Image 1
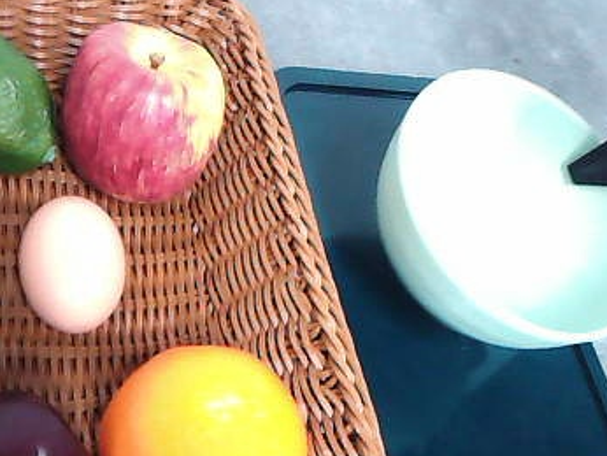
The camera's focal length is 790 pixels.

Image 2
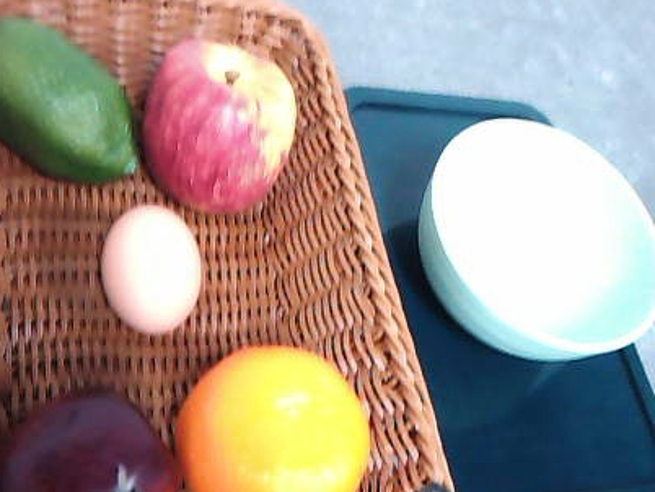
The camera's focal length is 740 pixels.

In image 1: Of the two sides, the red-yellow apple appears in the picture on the left.
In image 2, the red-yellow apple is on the left.
